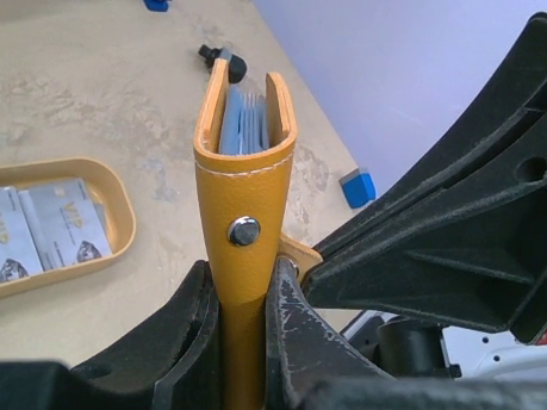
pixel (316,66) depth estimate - 82.6 cm
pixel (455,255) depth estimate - 17.2 cm
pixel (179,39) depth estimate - 69.0 cm
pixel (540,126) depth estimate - 15.6 cm
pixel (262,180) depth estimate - 9.9 cm
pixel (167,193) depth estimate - 57.2 cm
